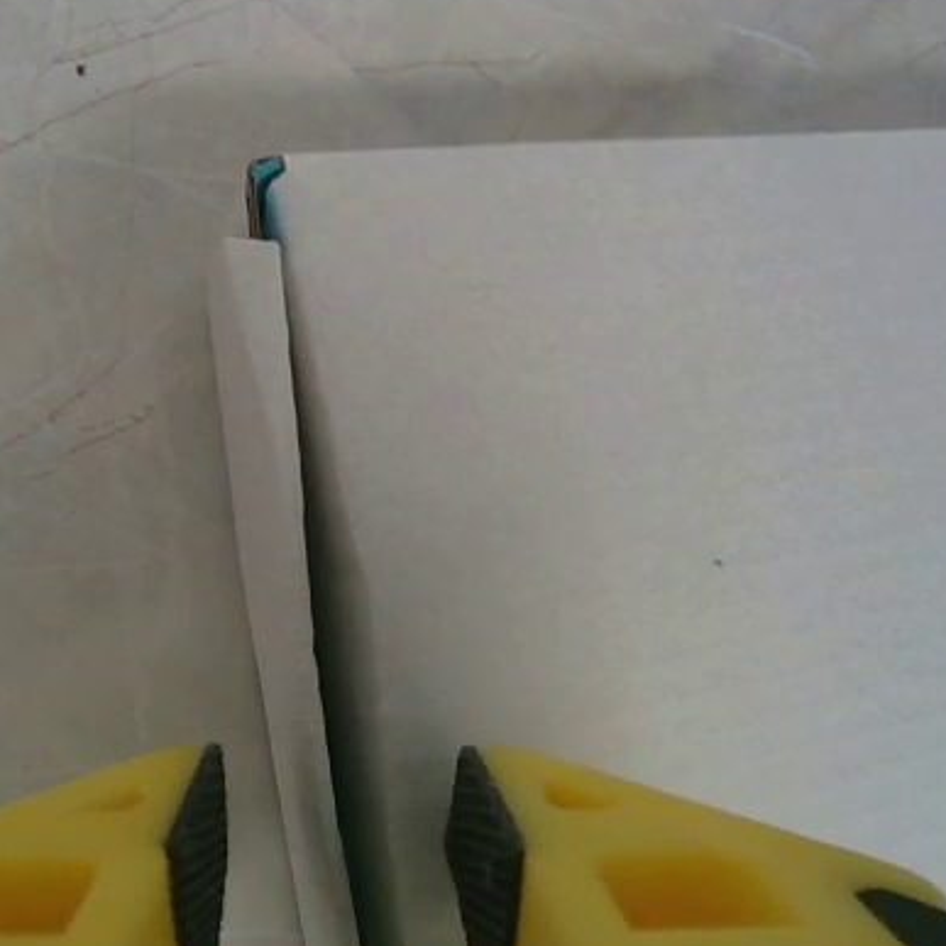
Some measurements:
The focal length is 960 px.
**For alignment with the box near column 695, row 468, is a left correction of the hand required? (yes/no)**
No.

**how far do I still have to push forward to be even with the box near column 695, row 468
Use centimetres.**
That'd be 3.5 cm.

